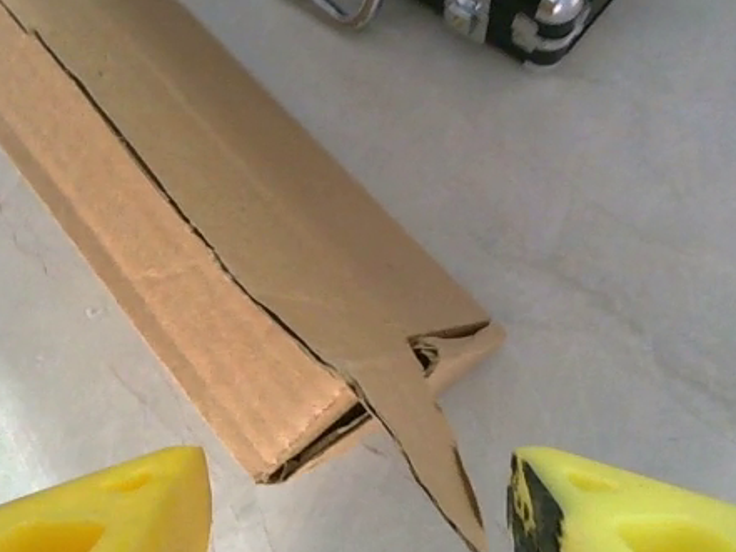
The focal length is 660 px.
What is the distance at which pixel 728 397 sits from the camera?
301 millimetres

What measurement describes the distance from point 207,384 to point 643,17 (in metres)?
0.324

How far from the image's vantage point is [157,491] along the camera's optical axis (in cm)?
7.5

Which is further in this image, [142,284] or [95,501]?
[142,284]

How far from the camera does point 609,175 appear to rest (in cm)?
33.5

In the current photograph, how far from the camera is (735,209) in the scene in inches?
12.81

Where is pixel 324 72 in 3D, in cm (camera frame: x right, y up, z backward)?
(-2.5, 11.6, -36.7)

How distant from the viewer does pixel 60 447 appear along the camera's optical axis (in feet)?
1.043

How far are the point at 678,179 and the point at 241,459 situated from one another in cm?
27.0

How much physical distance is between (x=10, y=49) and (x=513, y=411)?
0.247m

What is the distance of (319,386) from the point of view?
155mm

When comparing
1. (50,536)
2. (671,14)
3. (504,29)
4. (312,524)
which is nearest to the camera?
(50,536)

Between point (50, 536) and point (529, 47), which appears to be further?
point (529, 47)

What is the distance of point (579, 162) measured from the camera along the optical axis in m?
0.339

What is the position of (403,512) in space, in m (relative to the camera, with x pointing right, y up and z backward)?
(0.015, -0.105, -0.298)

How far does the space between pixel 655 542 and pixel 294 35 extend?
0.356 metres

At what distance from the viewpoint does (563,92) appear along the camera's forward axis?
35.1 centimetres

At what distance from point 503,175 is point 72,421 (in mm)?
249

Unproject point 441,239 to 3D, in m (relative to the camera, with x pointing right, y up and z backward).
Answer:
(0.037, 0.019, -0.333)

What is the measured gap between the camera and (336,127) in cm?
35.6

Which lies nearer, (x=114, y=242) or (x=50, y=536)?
(x=50, y=536)

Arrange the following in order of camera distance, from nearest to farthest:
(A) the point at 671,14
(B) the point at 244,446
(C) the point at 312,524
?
(B) the point at 244,446 → (C) the point at 312,524 → (A) the point at 671,14

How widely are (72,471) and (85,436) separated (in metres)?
0.017
